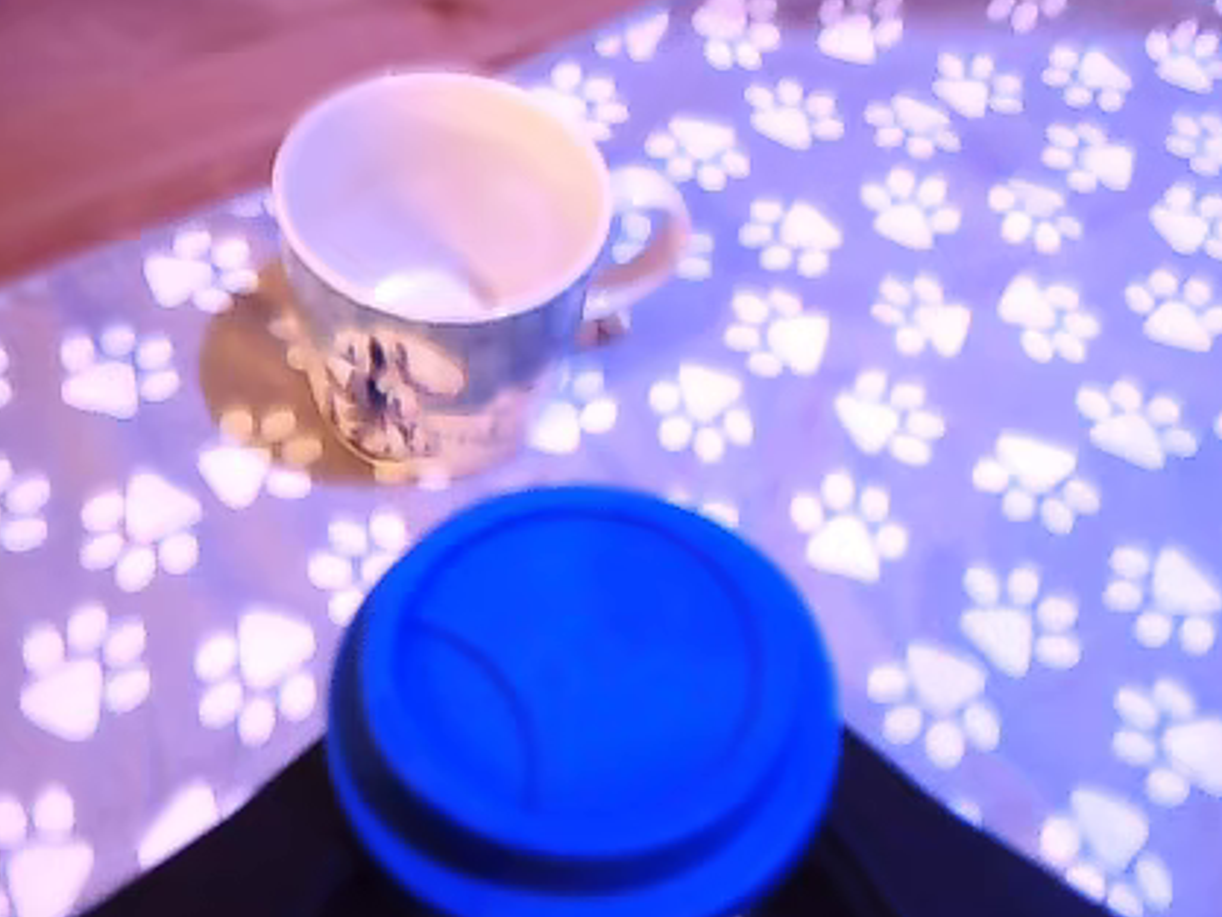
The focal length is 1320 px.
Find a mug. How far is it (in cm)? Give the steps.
Pixel: (446, 206)
Opposite edges: (313, 394), (555, 114)
Apparent size = √((555 − 313)² + (394 − 114)²) = 370 px
Real size ≈ 9.7 cm
Depth = focal length × real size / apparent size = 1320 × 9.7 / 370 = 34.6 cm
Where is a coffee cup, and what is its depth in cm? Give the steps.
Pixel: (584, 719)
Opposite edges: (411, 553), (757, 899)
Apparent size = √((757 − 411)² + (899 − 553)²) = 489 px
Real size ≈ 3.2 cm
Depth = focal length × real size / apparent size = 1320 × 3.2 / 489 = 8.6 cm
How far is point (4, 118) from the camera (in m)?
0.429
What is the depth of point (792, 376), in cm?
39.2
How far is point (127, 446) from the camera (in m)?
0.358
